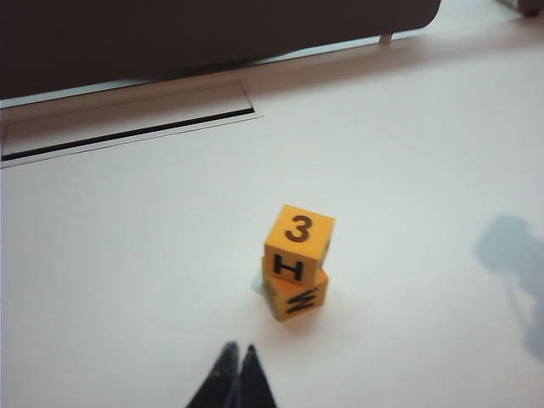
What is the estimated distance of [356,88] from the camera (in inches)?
26.87

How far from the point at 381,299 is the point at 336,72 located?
1.531 ft

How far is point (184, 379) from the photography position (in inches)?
13.94

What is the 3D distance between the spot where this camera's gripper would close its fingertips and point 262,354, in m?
0.294

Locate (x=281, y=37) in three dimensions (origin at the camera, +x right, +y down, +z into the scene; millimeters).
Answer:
(4, -300, 695)

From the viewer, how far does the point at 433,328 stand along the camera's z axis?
1.274 feet

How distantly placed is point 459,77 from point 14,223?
0.739m

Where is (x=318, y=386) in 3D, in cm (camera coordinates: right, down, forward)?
(3.5, 16.4, 35.1)

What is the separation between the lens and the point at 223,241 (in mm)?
459

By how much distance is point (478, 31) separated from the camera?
83.0cm

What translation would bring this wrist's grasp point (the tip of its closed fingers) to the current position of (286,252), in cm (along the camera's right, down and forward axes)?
(1.5, 0.3, 23.7)

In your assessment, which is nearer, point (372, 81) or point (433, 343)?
point (433, 343)

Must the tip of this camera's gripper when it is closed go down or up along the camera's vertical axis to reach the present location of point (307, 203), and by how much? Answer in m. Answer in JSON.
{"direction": "up", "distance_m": 0.040}

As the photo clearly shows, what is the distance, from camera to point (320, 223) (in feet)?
1.145

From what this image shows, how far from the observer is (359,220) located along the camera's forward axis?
18.99 inches

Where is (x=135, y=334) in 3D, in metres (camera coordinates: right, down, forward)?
(-0.142, 0.128, 0.383)

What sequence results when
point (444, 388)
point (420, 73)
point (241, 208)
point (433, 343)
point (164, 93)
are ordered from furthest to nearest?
1. point (420, 73)
2. point (164, 93)
3. point (241, 208)
4. point (433, 343)
5. point (444, 388)

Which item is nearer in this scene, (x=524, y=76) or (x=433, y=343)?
(x=433, y=343)

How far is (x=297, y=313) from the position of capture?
0.393 m

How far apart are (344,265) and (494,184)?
0.253 metres

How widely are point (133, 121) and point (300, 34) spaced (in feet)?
1.094

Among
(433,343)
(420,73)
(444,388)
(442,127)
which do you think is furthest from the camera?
(420,73)

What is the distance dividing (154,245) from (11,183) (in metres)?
0.238

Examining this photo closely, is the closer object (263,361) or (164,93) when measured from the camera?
(263,361)

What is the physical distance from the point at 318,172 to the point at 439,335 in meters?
0.257

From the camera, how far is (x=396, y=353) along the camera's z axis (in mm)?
371

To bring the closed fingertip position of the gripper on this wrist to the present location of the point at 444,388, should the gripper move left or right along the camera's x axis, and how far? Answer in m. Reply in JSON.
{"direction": "right", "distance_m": 0.158}
